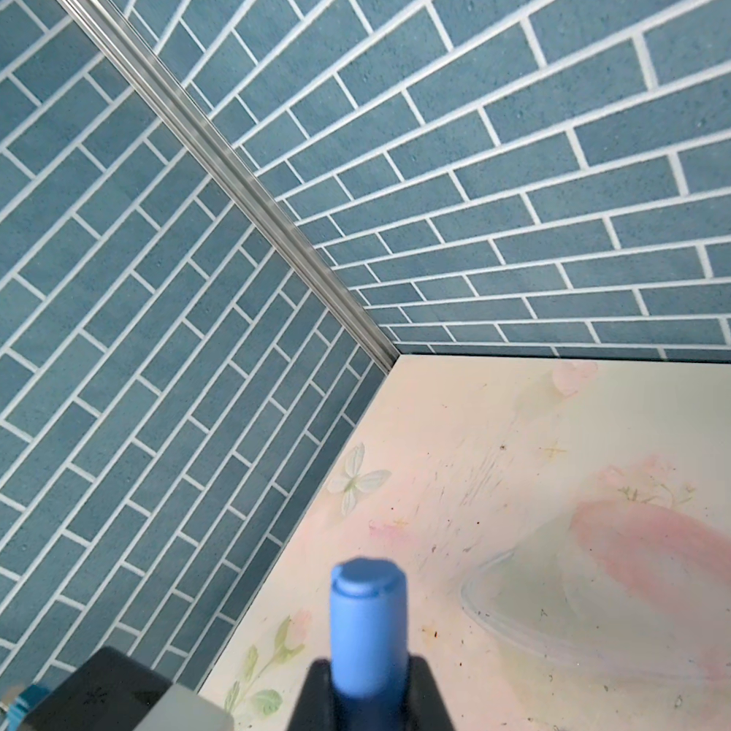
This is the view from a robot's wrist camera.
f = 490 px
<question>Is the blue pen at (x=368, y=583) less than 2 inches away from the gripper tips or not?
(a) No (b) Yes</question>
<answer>b</answer>
